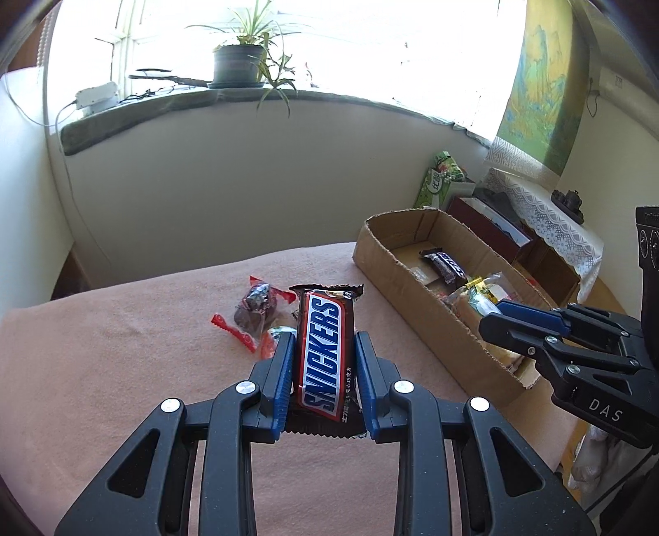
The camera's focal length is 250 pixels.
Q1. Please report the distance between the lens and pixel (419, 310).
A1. around 240mm

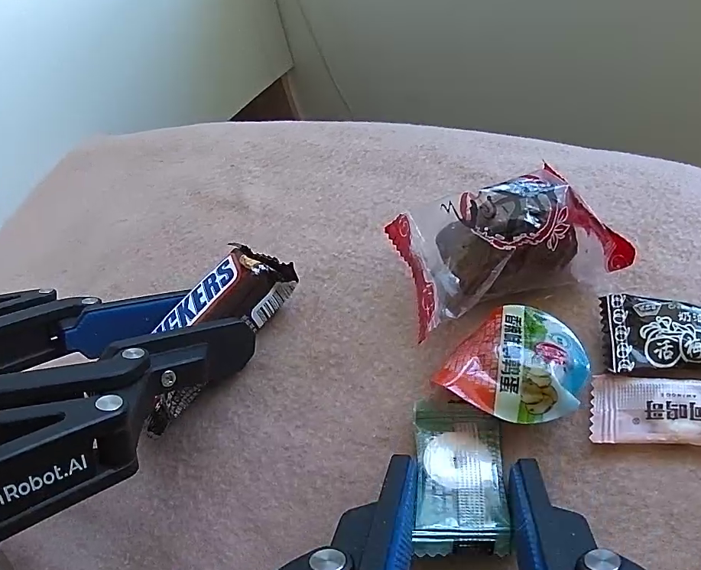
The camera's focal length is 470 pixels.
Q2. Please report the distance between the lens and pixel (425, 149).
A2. around 222mm

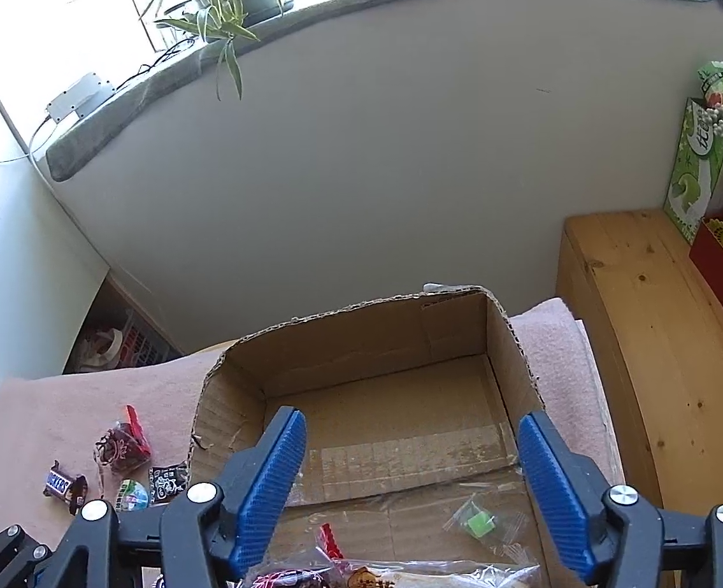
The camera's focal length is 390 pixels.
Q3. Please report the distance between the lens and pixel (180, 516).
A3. around 66mm

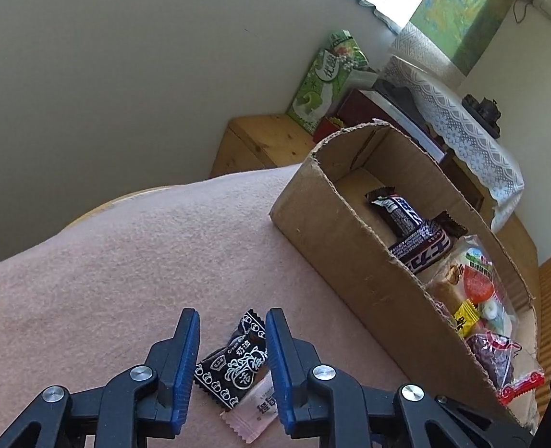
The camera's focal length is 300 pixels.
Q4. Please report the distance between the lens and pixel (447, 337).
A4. around 136mm

